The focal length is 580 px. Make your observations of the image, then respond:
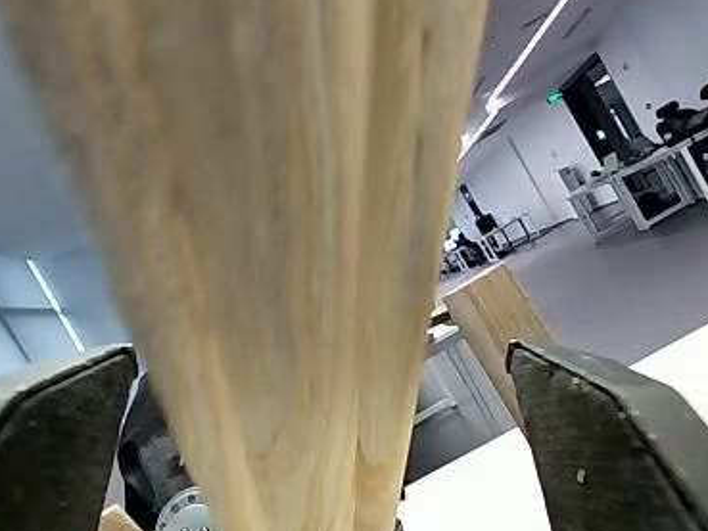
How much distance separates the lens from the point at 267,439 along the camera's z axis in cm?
8.8

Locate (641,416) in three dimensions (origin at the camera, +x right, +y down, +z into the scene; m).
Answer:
(0.032, 0.017, 0.067)

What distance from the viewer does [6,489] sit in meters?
0.06

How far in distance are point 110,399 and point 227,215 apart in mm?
41

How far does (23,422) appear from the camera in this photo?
2.47 inches

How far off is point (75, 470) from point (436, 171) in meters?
0.06

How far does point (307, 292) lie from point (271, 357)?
0.038ft

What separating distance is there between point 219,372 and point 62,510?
2.7 centimetres

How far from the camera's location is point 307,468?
0.308 ft

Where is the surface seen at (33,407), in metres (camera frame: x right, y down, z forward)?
(-0.038, 0.017, 0.065)

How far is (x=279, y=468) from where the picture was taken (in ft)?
0.30

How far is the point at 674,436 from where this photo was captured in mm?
64

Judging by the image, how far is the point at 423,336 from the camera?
0.279 ft

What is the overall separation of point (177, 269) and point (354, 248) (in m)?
0.02

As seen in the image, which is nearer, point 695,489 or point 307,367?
point 695,489

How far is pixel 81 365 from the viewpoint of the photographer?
3.11 inches

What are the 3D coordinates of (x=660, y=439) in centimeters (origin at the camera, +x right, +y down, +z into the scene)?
(3.3, 1.9, 6.4)

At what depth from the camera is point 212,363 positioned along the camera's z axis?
0.08 meters
